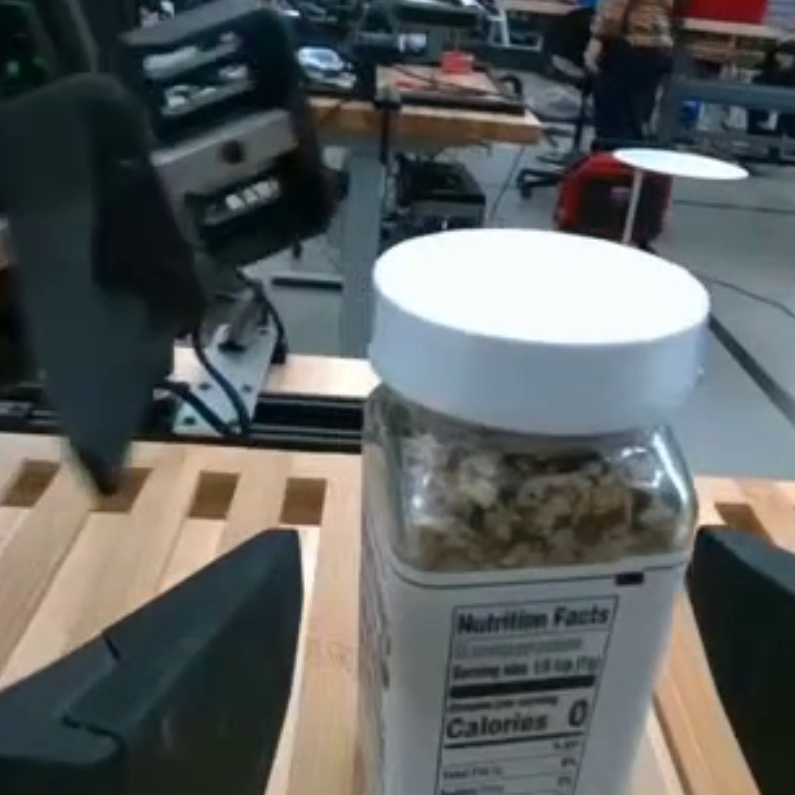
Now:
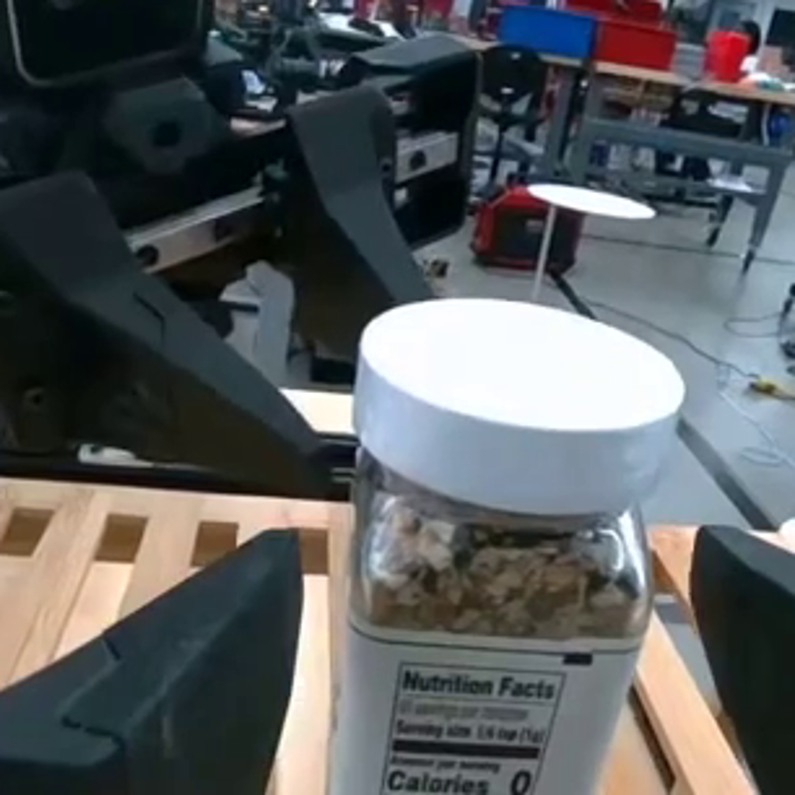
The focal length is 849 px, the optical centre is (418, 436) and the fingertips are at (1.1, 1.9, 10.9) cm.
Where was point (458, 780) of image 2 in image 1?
[517, 719]
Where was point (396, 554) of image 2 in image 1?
[438, 496]
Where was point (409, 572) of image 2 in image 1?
[454, 513]
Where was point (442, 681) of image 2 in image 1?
[497, 620]
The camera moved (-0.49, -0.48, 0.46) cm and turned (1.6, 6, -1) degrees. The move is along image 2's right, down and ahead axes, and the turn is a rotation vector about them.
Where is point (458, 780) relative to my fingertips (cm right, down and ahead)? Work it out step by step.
Same point in image 1: (517, 719)
Lens distortion: small
With the camera's turn undone = (517, 719) rotated by (-1.6, -6, 1) degrees = (423, 745)
Shift in x = 423 - 458 = -35 px
Pixels from centre = 423 - 418 = 5 px
Depth = (focal length * move right - pixels from centre * move ahead) / shift = (849 * (-0.49) - 5 * 0.46) / (-35) = (-416.01 - 2.3) / (-35) = -418.31 / (-35) = 12.0 cm
Right of the camera = (x - centre x) * depth / focal length = (458 - 418) * 12.0 / 849 = 0.6 cm
Down from the camera = (y - centre y) * depth / focal length = (780 - 436) * 12.0 / 849 = 4.9 cm
From the fingertips = (right, down, depth) - fingertips = (0.6, 4.9, 12.0) - (1.1, 1.9, 10.9) = (-0.5, 3.0, 1.1) cm
Would the fingertips close on that exact spot? no
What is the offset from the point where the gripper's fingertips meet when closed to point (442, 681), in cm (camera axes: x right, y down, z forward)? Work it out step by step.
Same point in image 1: (497, 620)
Lens distortion: small
With the camera's turn undone = (497, 620) rotated by (-1.6, -6, 1) degrees = (405, 645)
Shift in x = 405 - 442 = -37 px
Pixels from centre = 405 - 418 = -13 px
Depth = (focal length * move right - pixels from centre * move ahead) / shift = (849 * (-0.49) - (-13) * 0.46) / (-37) = (-416.01 - (-5.98)) / (-37) = -410.03 / (-37) = 11.1 cm
Right of the camera = (x - centre x) * depth / focal length = (442 - 418) * 11.1 / 849 = 0.3 cm
Down from the camera = (y - centre y) * depth / focal length = (681 - 436) * 11.1 / 849 = 3.2 cm
From the fingertips = (right, down, depth) - fingertips = (0.3, 3.2, 11.1) - (1.1, 1.9, 10.9) = (-0.8, 1.3, 0.2) cm
Would the fingertips close on that exact spot? maybe
